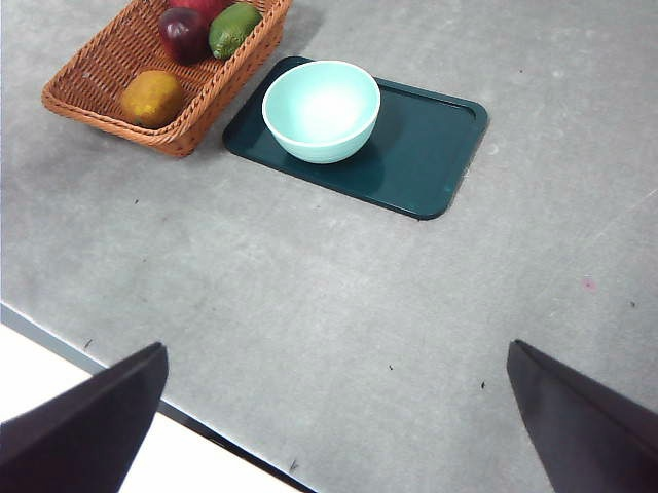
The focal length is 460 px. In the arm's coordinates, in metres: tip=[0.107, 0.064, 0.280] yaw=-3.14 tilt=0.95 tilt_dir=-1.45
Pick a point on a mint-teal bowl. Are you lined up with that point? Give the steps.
Mint-teal bowl: at (321, 108)
Where the gripper would land if lowered vertically: (390, 475)
Gap right in the image ≈ -0.056 m
Gap up in the image ≈ 0.363 m
Image right, in the arm's axes = (cos(yaw), sin(yaw)) = (cos(-3.14), sin(-3.14)) = (-1.000, -0.002)
Image up, in the arm's axes = (-sin(yaw), cos(yaw)) = (0.002, -1.000)
Move = gap right × image right + gap up × image up = -0.056 × (-1.000, -0.002) + 0.363 × (0.002, -1.000) = (0.057, -0.363) m
Goal = tip + move = (0.107, 0.064) + (0.057, -0.363) = (0.164, -0.299) m
Length of the move = √(0.057² + (-0.363)²) = 0.367 m
Lined up (within 0.02 m)? 0.367 ≥ 0.02, so no
